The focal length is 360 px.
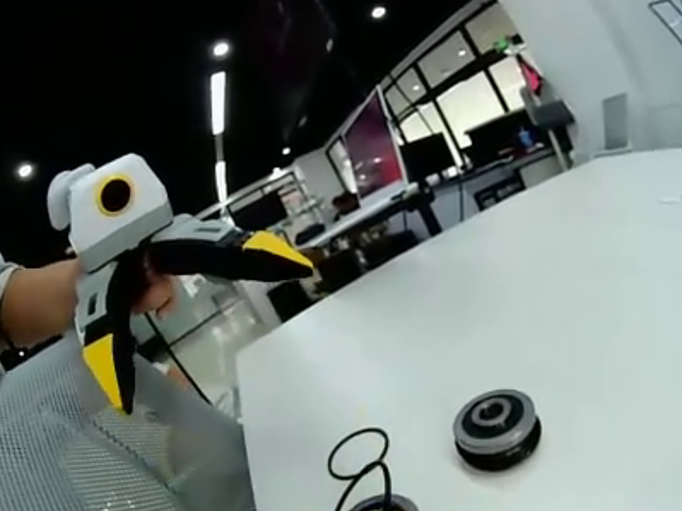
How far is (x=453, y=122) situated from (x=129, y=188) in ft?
13.163

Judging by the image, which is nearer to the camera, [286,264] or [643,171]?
[286,264]

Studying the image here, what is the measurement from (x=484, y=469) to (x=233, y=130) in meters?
4.379

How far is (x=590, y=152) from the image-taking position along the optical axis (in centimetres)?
188.5

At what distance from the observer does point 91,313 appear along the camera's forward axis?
181 mm

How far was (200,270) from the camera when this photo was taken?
0.781 ft

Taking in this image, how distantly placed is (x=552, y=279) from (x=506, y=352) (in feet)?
0.386

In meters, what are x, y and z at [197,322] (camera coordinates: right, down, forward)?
(-1.639, 0.685, 3.832)

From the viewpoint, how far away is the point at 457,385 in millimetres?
215

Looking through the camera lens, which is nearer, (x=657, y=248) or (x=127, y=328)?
(x=127, y=328)

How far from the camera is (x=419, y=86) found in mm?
3849

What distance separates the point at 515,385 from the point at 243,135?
4.540 m

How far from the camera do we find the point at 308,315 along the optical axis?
2.000ft

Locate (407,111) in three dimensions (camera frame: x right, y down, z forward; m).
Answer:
(0.753, -1.797, 4.165)

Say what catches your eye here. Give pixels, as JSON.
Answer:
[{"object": "thin rubber ring", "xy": [361, 462]}]

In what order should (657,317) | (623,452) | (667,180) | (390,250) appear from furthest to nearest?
(390,250) > (667,180) > (657,317) > (623,452)

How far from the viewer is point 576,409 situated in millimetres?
140

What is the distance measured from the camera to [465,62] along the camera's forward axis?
3164mm
